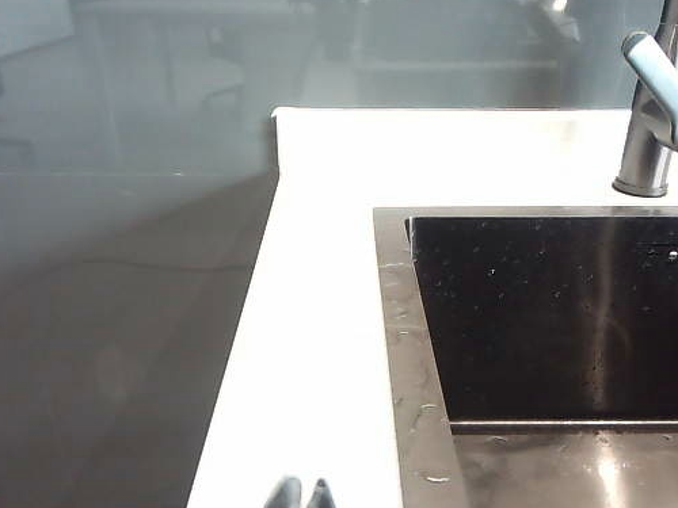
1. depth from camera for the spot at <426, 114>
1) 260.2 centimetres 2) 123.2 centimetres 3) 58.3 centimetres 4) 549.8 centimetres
3
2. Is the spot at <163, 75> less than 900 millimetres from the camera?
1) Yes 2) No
1
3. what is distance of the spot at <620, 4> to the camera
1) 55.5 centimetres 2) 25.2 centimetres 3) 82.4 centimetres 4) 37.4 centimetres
1
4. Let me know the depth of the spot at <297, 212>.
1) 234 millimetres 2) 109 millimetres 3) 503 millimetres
3
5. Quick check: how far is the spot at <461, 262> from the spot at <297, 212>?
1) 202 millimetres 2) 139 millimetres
2
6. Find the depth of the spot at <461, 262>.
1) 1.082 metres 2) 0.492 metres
2
